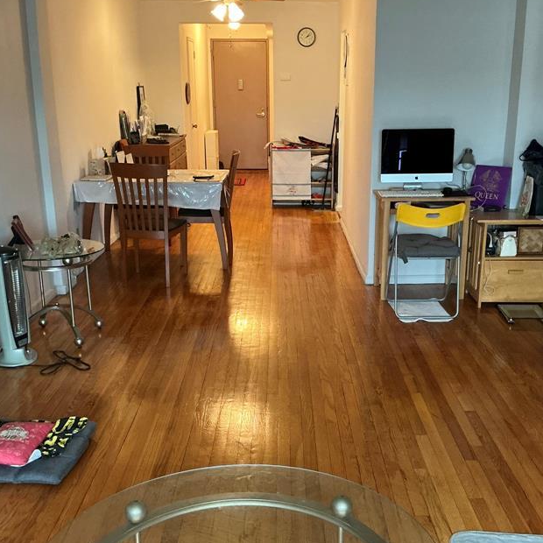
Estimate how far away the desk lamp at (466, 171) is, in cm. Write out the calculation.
Edge pixels: (472, 149), (460, 187)
Real size ≈ 28.8 cm
Size in the image = √((472 - 460)² + (187 - 149)²) = 40 px
Focal length ≈ 720 px
Distance = focal length × real size / size in the image = 720 × 28.8 / 40 = 518.4 cm
